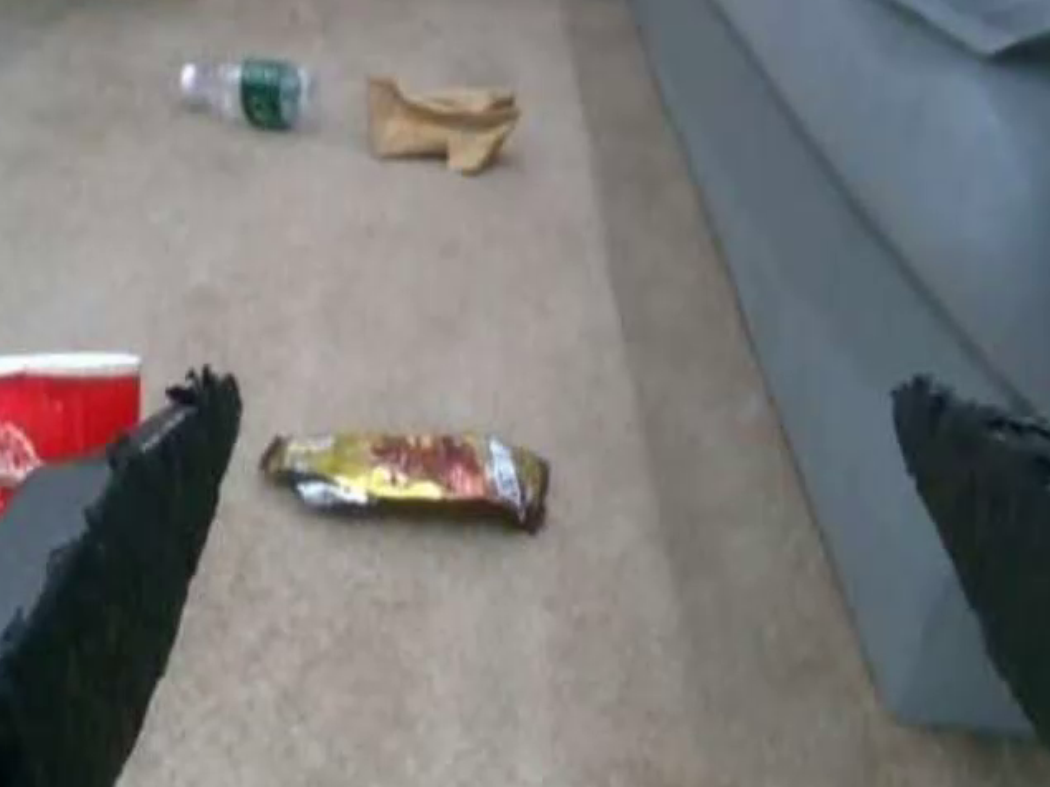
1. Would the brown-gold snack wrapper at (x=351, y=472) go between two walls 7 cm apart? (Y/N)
Y
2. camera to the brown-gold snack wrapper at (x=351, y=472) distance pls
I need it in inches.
The depth is 21.7 in.
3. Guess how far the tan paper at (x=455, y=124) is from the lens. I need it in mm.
Roughly 977 mm.
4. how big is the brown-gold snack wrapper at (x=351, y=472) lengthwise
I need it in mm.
My estimate is 204 mm.
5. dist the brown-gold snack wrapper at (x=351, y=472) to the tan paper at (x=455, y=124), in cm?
~51.8 cm
